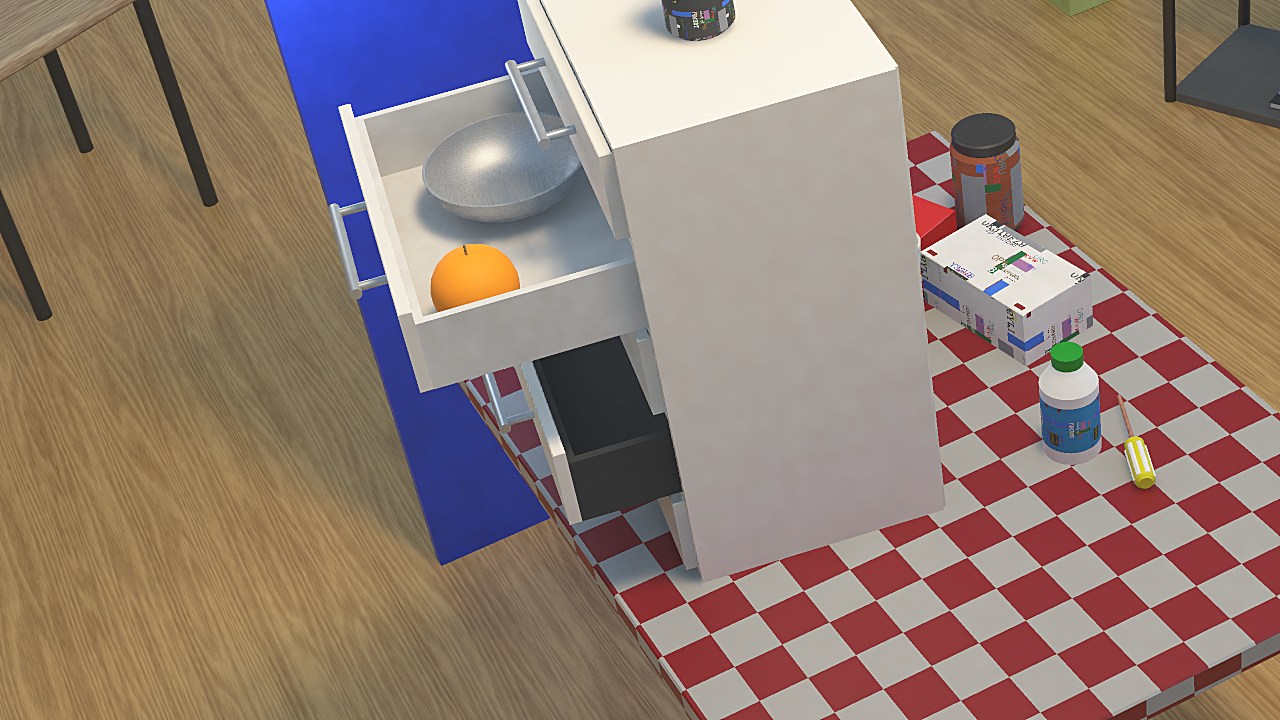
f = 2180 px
In three-dimensional space, how far apart are the jar at x=987, y=170 and the box at x=1007, y=289?
A. 0.05 m B. 0.09 m C. 0.03 m D. 0.18 m
D.
Is the camera closer to the box at x=1007, y=289 than to the spot at pixel x=793, y=295?
A. No B. Yes
A.
Depth estimate for the bowl at x=501, y=169, please.
A. 4.12 m B. 2.11 m
B.
